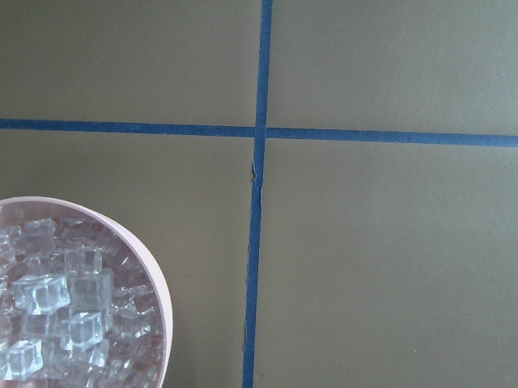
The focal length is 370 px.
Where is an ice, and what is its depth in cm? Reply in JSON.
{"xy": [82, 331], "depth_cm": 30.0}
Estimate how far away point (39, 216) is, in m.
0.31
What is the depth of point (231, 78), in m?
0.36
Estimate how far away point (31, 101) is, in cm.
37.3
